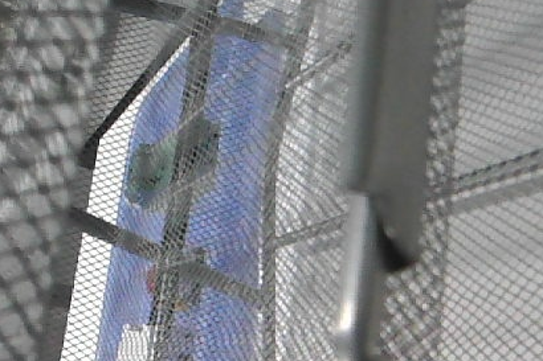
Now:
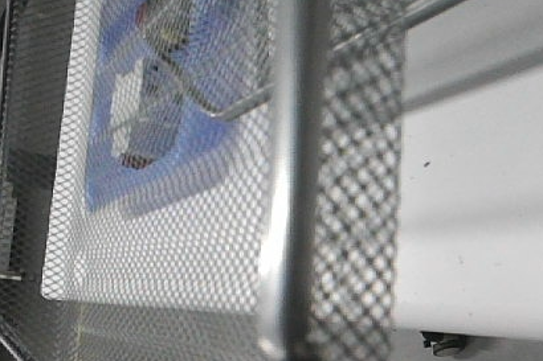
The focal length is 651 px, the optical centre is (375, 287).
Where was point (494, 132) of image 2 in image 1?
out of view
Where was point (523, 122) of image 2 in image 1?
out of view
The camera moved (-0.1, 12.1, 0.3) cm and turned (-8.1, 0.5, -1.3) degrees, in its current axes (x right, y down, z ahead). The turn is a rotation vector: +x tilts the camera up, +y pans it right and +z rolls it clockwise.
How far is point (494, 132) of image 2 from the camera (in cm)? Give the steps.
Match in image 1: out of view, so can't triangulate
Depth ≈ 22.4 cm
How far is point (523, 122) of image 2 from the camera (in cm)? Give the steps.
Match in image 1: out of view, so can't triangulate
Depth ≈ 21.4 cm
